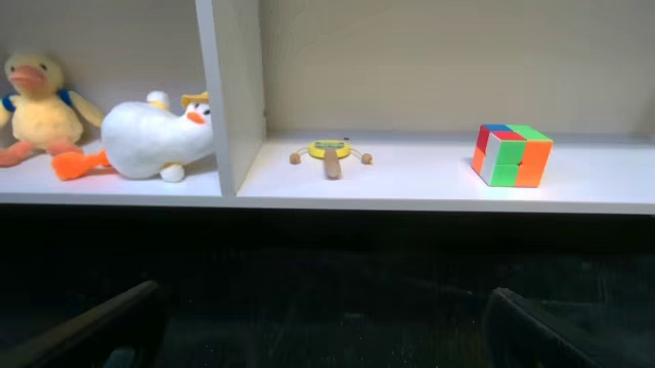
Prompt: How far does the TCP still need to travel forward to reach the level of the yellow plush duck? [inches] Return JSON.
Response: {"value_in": 11.6}

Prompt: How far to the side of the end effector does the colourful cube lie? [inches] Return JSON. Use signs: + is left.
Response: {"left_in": -6.7}

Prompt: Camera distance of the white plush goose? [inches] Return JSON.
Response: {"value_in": 12.2}

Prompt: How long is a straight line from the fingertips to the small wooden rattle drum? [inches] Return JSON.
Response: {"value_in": 11.4}

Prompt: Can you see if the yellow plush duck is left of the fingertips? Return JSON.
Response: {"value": true}

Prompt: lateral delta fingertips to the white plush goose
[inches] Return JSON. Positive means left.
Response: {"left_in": 6.4}

